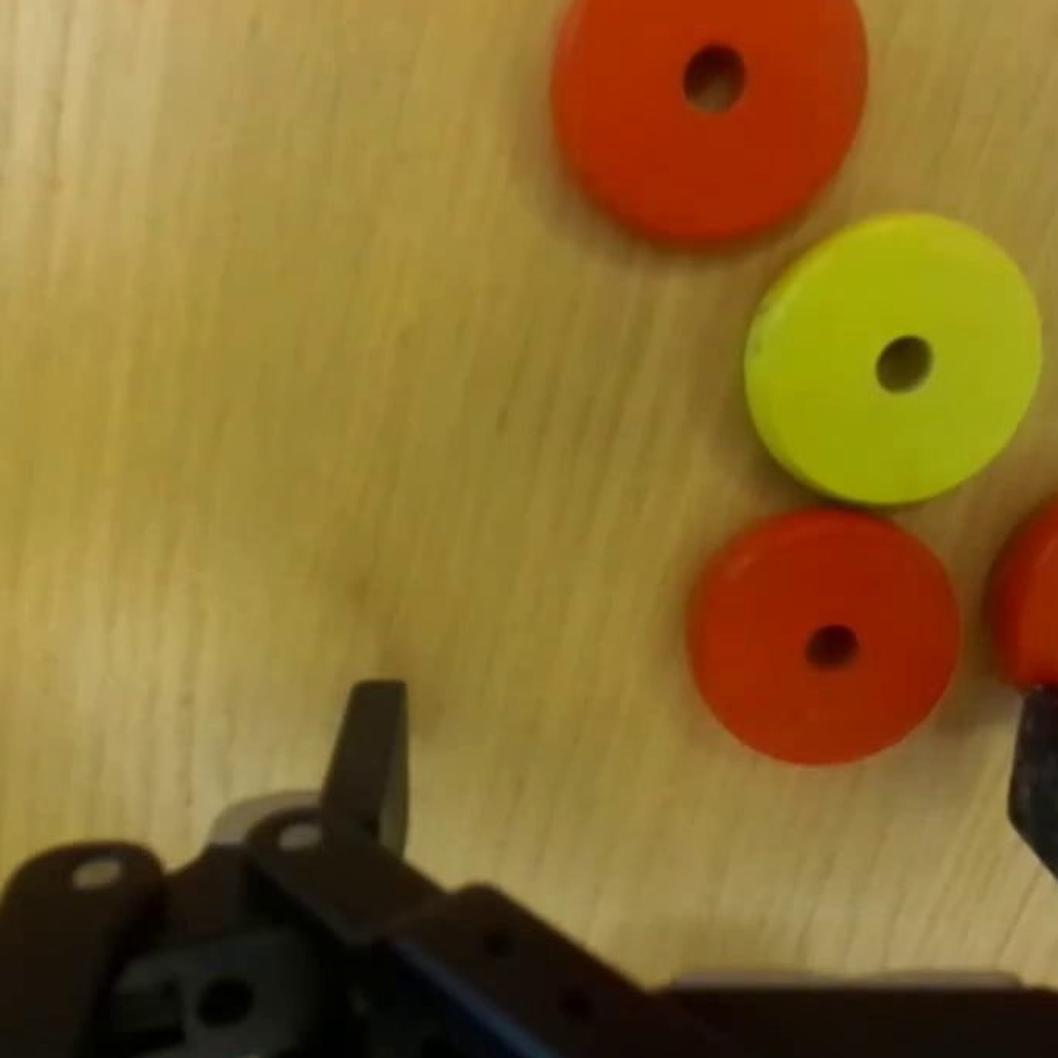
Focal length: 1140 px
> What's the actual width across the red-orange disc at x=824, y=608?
Roughly 0.037 m.
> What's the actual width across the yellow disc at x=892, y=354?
Roughly 0.036 m.
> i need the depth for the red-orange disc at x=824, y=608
Roughly 0.153 m.
